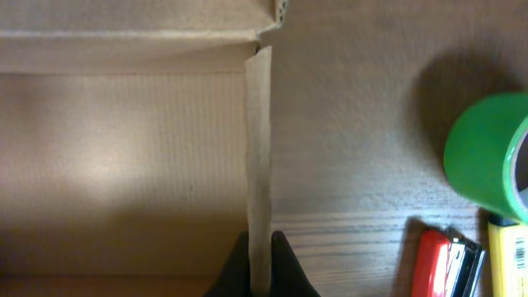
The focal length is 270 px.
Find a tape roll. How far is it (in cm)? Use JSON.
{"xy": [487, 136], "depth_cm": 16.8}
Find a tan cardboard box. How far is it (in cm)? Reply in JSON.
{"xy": [134, 77], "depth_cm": 14.6}
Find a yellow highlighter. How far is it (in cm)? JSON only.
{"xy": [506, 231], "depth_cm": 19.9}
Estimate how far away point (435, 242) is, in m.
0.197
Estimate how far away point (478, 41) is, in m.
0.194
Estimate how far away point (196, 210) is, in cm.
16.0
